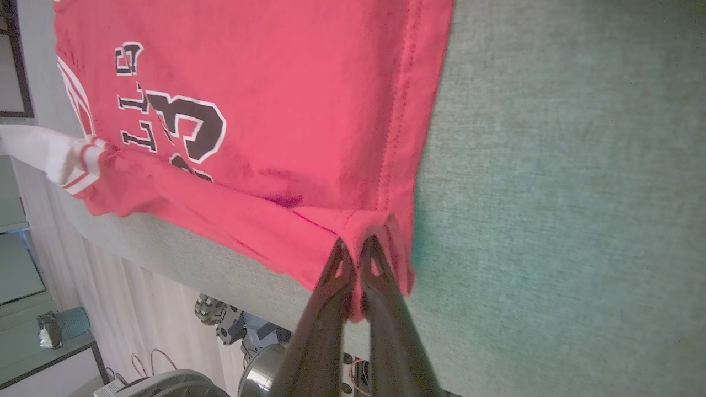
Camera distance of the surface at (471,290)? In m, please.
About 0.141 m from the camera.
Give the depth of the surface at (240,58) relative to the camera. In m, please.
0.152 m or so.
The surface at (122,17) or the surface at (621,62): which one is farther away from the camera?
The surface at (122,17).
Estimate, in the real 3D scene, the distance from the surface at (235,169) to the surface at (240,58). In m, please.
About 0.067 m.
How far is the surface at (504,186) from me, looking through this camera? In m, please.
Approximately 0.117 m.
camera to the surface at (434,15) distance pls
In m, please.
0.108 m from the camera.
